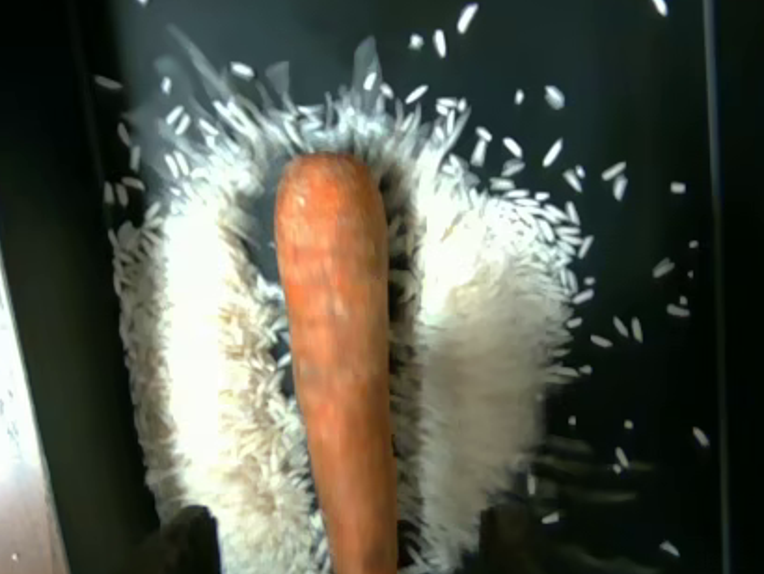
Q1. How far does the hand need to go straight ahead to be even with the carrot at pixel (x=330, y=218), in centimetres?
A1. 7

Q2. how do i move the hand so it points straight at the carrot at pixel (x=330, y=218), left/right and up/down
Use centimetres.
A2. left 0 and up 3

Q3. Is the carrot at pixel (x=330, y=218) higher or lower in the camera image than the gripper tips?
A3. higher

